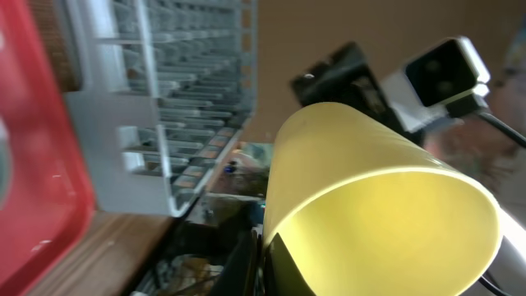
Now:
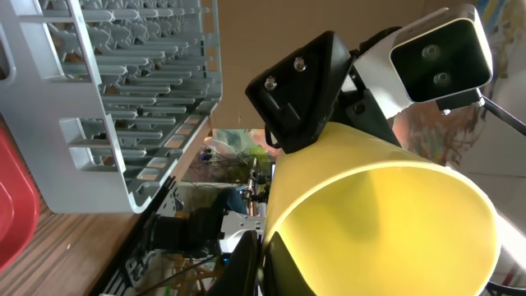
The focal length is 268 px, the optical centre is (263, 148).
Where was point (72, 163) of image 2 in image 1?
[124, 167]
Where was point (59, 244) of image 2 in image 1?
[104, 240]
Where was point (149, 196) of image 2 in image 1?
[185, 202]
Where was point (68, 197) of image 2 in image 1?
[117, 197]
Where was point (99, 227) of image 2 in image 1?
[137, 228]
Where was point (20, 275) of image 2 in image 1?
[73, 264]
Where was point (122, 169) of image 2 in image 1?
[167, 174]
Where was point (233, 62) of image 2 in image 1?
[266, 79]
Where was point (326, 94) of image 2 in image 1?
moved
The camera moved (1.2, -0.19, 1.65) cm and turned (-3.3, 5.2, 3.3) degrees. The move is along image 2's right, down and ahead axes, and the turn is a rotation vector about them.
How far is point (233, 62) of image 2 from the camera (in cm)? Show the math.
Match in image 1: (266, 79)
Lens distortion: small
Corrected for the turn = (266, 79) rotated by (3.3, -5.2, -3.3) degrees = (237, 63)
Disparity in x = 237 - 233 = 4 px, too small to triangulate
Estimated depth ≈ 89.3 cm
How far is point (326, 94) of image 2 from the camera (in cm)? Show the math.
Match in image 1: it moved, so can't triangulate
Estimated depth ≈ 13.2 cm
